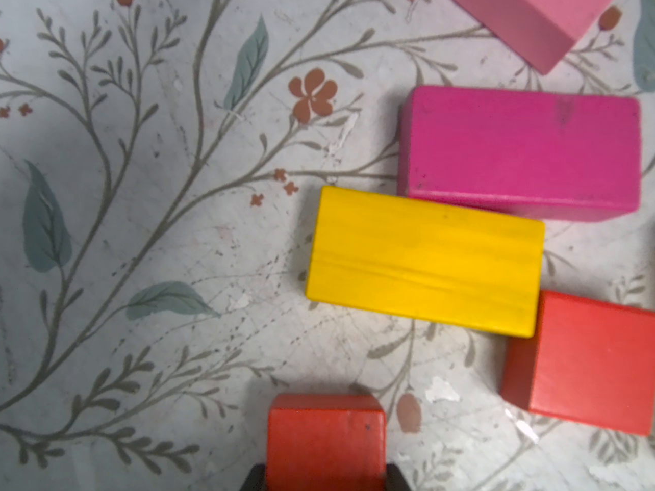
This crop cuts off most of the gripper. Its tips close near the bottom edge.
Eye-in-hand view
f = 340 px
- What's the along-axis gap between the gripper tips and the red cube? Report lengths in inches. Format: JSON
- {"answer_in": 0.2}
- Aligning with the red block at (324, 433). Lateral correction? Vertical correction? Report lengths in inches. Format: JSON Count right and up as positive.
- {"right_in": 0.0, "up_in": 0.8}
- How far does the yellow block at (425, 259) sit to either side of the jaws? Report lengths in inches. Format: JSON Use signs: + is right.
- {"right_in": 1.0}
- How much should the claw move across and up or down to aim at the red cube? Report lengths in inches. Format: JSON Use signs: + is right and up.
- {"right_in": 2.6, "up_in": 1.3}
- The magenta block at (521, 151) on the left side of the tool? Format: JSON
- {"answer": false}
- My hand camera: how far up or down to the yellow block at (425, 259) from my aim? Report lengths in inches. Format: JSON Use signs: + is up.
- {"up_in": 2.1}
